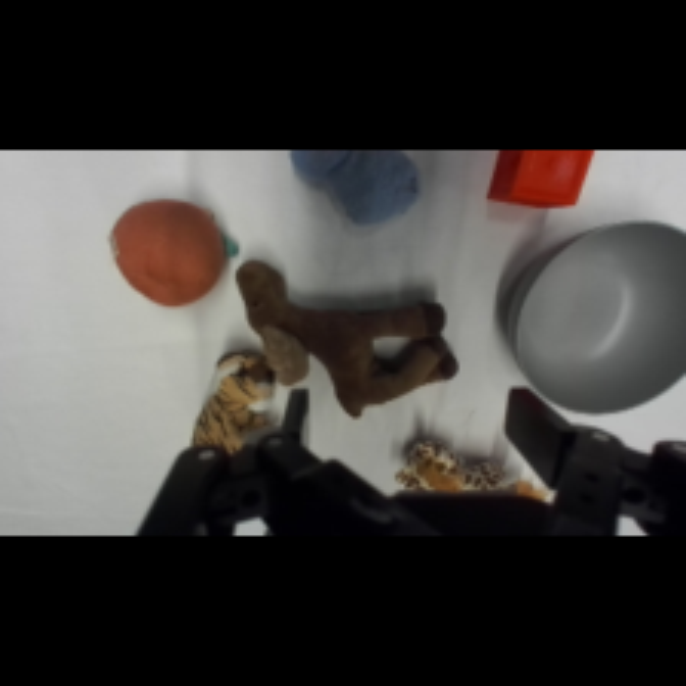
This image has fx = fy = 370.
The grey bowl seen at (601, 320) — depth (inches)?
15.2 in
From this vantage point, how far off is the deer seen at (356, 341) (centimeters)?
34.0 cm
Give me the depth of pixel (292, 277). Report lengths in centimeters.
37.7 cm
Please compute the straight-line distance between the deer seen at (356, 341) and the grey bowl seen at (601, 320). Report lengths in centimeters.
26.2 cm
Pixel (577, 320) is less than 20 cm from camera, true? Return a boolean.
false
